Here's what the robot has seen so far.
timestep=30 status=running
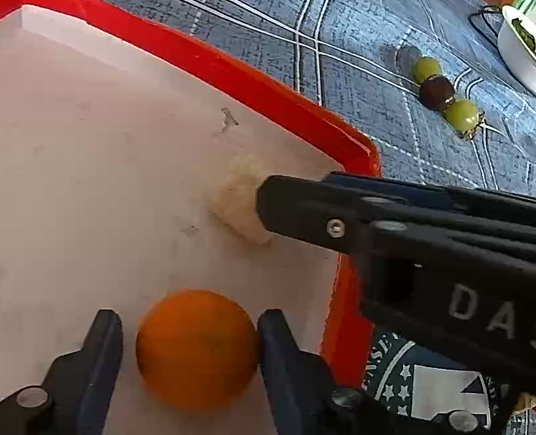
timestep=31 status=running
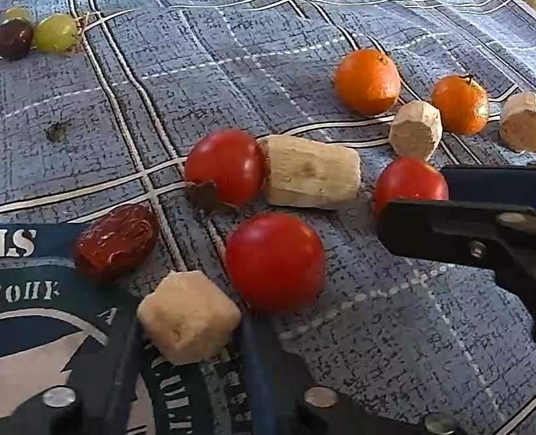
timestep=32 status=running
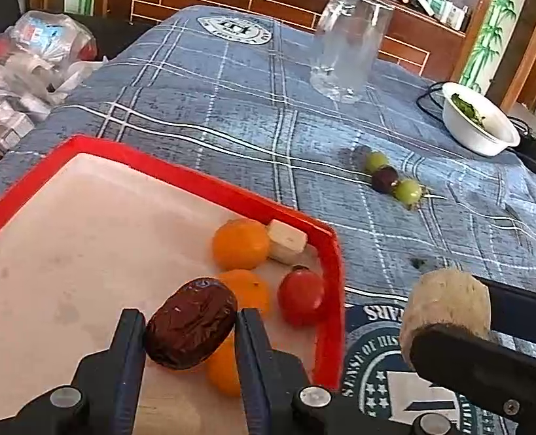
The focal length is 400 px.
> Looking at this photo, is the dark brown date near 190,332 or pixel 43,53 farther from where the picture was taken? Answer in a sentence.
Comparing the dark brown date near 190,332 with pixel 43,53, the object at greater depth is pixel 43,53.
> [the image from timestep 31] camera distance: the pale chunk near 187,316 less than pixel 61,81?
yes
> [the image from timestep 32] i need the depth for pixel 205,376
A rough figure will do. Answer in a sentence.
The image puts pixel 205,376 at a depth of 19 cm.
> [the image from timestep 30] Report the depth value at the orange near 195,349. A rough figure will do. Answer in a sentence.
From the lens, the orange near 195,349 is about 10 cm away.
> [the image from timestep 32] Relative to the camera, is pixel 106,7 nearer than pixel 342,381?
no
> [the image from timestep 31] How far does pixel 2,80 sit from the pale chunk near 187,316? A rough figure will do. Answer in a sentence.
From the pale chunk near 187,316 to pixel 2,80 it is 19 cm.
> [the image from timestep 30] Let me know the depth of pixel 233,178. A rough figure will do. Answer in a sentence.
As far as I can tell, pixel 233,178 is 16 cm from the camera.
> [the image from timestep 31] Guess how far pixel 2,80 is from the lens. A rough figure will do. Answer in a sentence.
From the lens, pixel 2,80 is about 19 cm away.
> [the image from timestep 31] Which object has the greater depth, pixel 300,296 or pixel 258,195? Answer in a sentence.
Between pixel 300,296 and pixel 258,195, the one lying at greater depth is pixel 258,195.
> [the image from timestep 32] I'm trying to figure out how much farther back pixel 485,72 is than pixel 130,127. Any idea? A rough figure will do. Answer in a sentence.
The camera's distance to pixel 485,72 is greater than its distance to pixel 130,127 by 98 cm.
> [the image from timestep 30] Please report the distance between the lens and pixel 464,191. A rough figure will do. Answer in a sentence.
Pixel 464,191 sits 13 cm from the camera.
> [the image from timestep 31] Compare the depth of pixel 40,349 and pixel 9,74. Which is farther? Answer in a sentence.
When pixel 40,349 and pixel 9,74 are compared by camera distance, the farther is pixel 9,74.
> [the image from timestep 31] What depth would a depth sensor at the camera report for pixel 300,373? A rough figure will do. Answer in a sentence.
Along the camera's viewing axis, pixel 300,373 is 9 cm out.
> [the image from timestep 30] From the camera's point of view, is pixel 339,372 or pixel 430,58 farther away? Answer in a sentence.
Of pixel 430,58 and pixel 339,372, the one sitting further away is pixel 430,58.
